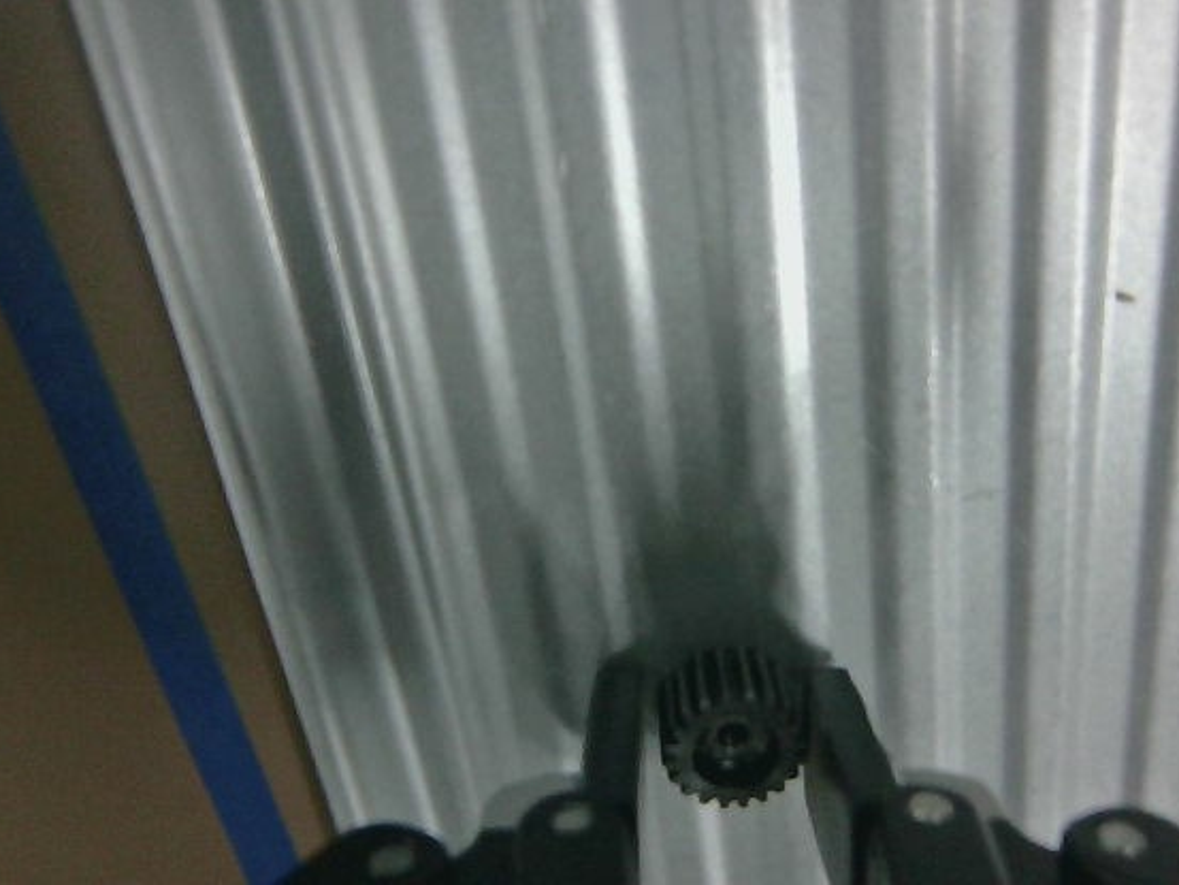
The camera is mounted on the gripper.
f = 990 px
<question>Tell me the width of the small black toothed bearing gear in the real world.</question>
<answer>about 22 mm</answer>
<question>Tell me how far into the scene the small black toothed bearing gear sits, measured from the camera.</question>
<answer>about 142 mm</answer>
